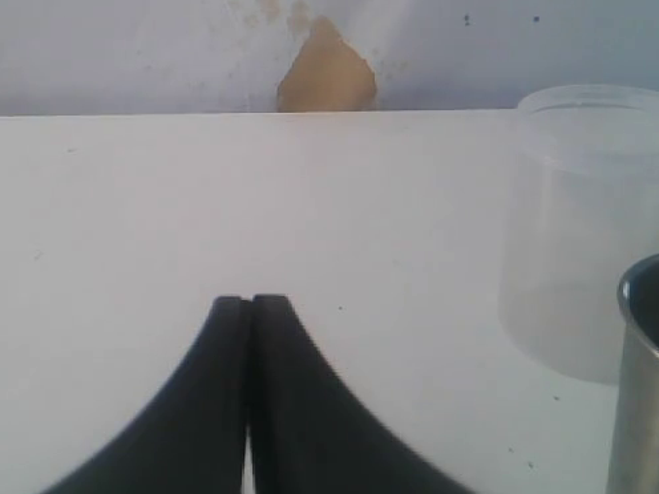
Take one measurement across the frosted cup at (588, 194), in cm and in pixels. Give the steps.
True size ≈ 16.6 cm
Endpoints: (574, 376), (598, 85)
Size in the image = √((598 - 574)² + (376 - 85)²) = 292 px
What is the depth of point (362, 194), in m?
0.555
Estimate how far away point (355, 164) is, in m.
0.612
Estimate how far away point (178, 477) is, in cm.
6.4
